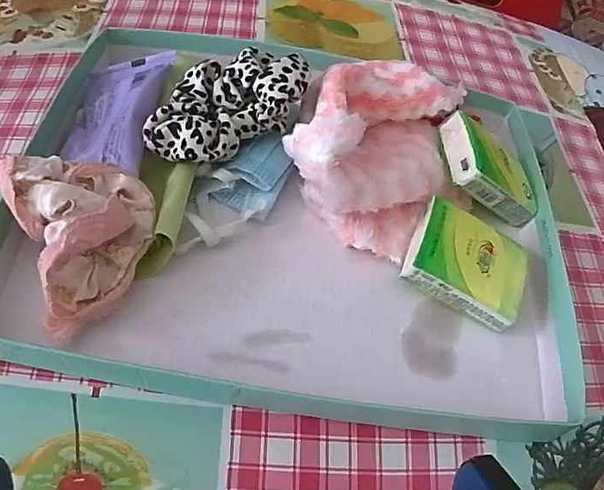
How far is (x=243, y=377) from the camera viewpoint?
0.229 meters

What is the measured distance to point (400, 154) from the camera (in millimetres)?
274

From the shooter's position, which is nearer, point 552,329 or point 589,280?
point 552,329

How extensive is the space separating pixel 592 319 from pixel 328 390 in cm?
17.6

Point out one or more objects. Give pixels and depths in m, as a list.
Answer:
- shallow teal tray [270,397]: 0.206 m

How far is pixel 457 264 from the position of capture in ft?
0.824

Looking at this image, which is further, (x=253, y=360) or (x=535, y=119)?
(x=535, y=119)

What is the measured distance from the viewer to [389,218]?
275 mm

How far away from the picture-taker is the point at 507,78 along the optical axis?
0.419m

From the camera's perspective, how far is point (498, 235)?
0.269m

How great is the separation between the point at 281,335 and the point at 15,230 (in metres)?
0.145

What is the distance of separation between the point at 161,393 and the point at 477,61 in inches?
14.65

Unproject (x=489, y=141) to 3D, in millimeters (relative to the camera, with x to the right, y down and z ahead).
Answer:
(110, -61, 292)

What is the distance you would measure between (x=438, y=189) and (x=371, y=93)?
6.3cm

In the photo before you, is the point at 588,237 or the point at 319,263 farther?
the point at 588,237

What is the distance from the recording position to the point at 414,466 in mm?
220

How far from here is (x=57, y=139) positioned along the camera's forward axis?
0.278m

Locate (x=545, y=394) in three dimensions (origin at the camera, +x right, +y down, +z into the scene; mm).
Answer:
(130, 74, 249)
